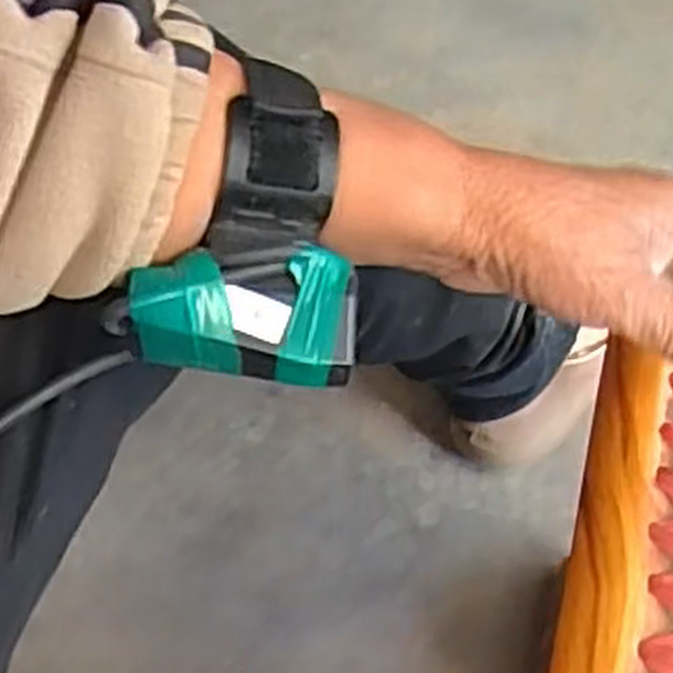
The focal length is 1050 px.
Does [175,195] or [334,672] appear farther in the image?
[334,672]

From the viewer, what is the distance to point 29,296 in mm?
323

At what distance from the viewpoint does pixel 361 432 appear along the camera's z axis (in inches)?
28.26

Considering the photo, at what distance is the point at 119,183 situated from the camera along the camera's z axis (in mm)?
292

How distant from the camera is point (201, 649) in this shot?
0.644 m

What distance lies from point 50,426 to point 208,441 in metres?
0.371

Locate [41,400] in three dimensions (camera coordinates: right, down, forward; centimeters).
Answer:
(-9.1, 2.0, 34.8)

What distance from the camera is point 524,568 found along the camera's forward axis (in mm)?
646

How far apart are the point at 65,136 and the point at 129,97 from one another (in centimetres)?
2.0

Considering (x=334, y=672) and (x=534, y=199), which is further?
(x=334, y=672)

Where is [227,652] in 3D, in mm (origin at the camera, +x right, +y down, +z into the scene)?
(-61, 185, 642)

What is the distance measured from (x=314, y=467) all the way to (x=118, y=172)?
0.438 m

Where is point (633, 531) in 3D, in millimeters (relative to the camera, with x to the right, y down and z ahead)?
(102, 67, 352)

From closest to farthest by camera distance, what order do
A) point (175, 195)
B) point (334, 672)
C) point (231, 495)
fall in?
point (175, 195) → point (334, 672) → point (231, 495)

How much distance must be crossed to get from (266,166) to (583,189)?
0.106 m

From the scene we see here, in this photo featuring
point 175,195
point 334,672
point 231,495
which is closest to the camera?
point 175,195

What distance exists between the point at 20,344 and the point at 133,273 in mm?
62

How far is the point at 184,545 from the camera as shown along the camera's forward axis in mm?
683

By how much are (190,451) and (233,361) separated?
15.86 inches

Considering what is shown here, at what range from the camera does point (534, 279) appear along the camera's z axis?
0.341 m

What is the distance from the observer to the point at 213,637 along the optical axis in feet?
2.126

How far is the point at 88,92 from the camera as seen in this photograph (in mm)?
278
